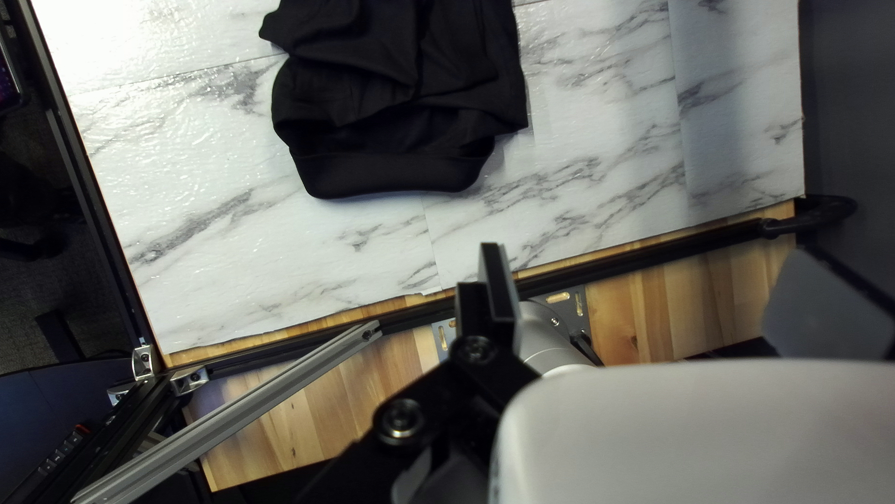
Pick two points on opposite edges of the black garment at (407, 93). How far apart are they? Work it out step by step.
Actual size ≈ 25.1 cm
Opposite edges: (272, 100), (524, 87)
Size in the image = √((524 − 272)² + (100 − 87)²) = 252 px
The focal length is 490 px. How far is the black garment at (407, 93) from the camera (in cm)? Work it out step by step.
Distance = focal length × actual size ÷ size in the image = 490 × 25.1 ÷ 252 = 48.8 cm
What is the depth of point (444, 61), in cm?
48.1
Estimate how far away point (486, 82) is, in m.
0.498
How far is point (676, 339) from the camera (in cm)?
62.0
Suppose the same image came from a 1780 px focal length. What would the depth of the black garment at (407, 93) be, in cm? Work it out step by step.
Distance = focal length × actual size ÷ size in the image = 1780 × 25.1 ÷ 252 = 177.3 cm
